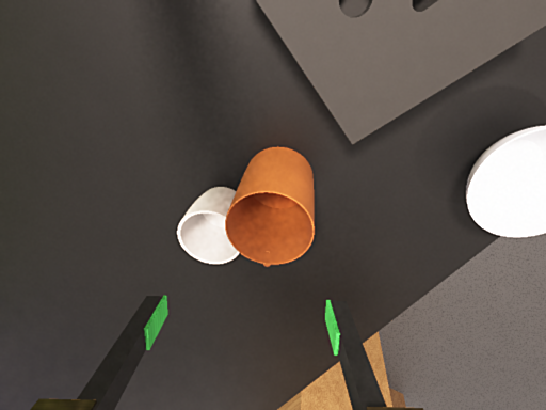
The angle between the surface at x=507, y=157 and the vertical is 90 deg.
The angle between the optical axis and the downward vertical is 32 deg.
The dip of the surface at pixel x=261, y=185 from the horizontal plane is 90 deg.
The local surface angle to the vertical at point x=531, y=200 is 39 deg.
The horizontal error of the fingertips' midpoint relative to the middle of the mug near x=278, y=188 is 7 centimeters.
